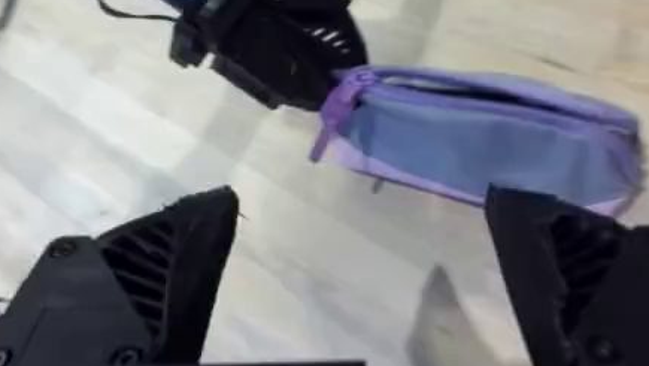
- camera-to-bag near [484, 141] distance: 32.9 cm
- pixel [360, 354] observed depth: 41.3 cm
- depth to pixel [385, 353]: 40.5 cm
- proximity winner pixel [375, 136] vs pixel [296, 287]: pixel [375, 136]
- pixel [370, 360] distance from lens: 40.9 cm
